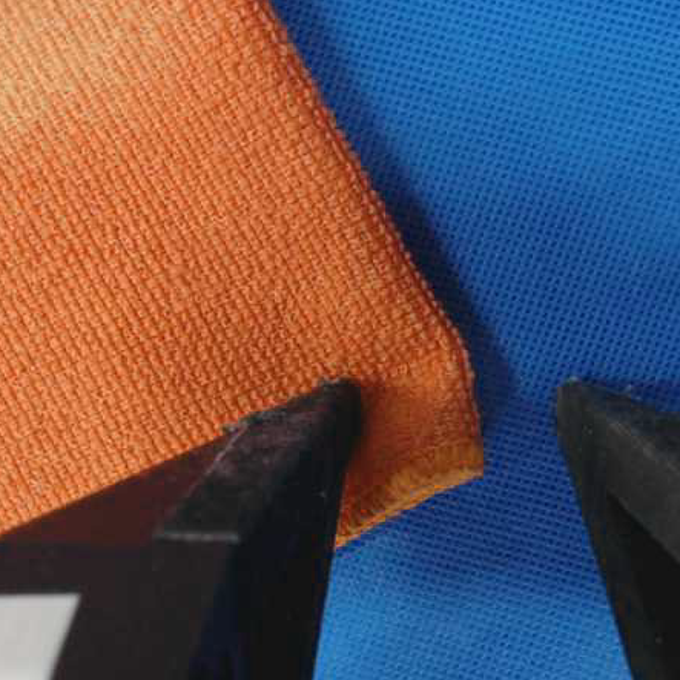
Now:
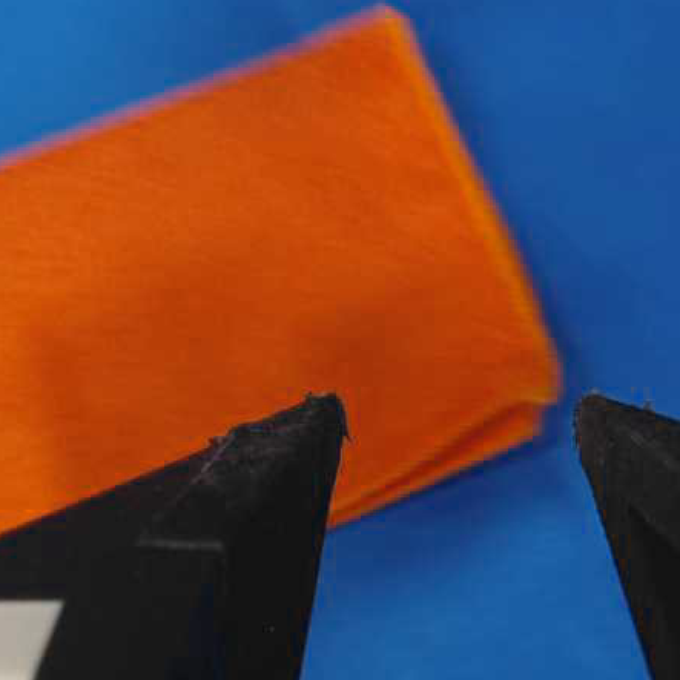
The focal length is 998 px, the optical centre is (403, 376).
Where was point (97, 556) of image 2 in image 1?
on the gripper
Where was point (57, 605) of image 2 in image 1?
on the gripper
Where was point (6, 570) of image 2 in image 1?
on the gripper
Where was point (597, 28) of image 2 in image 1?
out of view
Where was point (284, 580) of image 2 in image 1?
on the gripper
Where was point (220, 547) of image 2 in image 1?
on the gripper
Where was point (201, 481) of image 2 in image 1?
on the gripper
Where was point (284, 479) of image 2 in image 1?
on the gripper
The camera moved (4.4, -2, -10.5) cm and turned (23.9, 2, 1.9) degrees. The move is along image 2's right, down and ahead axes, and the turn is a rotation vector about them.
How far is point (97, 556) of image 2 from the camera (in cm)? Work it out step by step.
In image 1: it moves with the camera, so can't triangulate
Estimated depth ~ 8.4 cm
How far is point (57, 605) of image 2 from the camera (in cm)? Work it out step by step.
In image 1: it moves with the camera, so can't triangulate
Estimated depth ~ 7.8 cm
